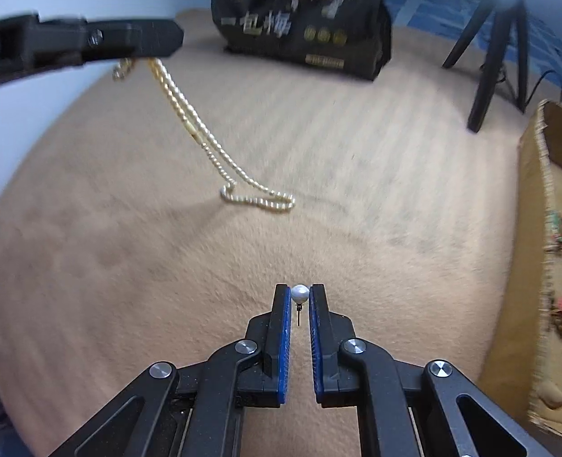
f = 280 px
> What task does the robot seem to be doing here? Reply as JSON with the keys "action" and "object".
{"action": "picking up or holding", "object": "small white bead on a thin dark pin"}
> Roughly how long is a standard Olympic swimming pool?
An Olympic swimming pool is 50 metres long.
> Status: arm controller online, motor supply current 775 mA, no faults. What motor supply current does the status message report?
The reported motor supply current is 775 mA.
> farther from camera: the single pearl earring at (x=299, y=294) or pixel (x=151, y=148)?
Pixel (x=151, y=148).
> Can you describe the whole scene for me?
A black two-fingered gripper reaches in from the bottom, with a small white bead on a thin pin between its fingertips, over a tan surface. Further back, a string of pale beads hangs from a dark arm-like part at the upper left and trails onto the surface. A black bag or pouch with lettering sits at the top, and part of an open tan box shows at the right edge.
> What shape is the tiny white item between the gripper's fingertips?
Round, like a small ball
